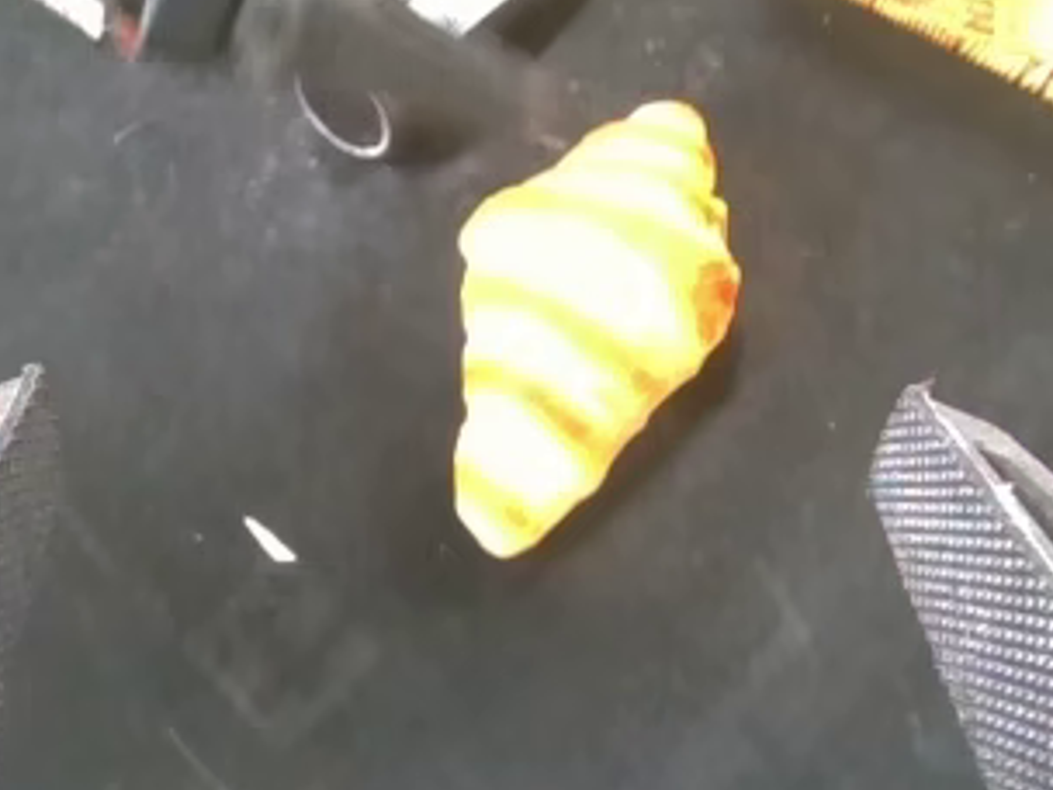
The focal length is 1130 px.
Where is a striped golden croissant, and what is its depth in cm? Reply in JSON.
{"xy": [594, 244], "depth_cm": 32.2}
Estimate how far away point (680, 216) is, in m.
0.328
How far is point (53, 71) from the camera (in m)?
0.461
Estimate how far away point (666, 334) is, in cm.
32.3
